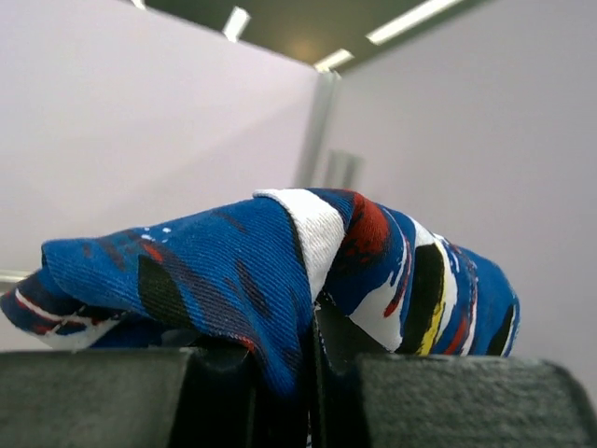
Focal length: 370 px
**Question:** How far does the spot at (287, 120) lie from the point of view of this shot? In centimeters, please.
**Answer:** I'd estimate 91.1 centimeters.

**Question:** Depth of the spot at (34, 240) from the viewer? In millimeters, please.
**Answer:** Somewhere near 708 millimeters.

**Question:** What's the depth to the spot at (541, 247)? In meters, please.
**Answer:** It's 0.356 meters away.

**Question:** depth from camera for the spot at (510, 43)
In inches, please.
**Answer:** It's 18.0 inches away.

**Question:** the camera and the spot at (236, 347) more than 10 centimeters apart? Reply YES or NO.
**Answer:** NO.

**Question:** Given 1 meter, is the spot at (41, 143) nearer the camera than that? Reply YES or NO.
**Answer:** YES.

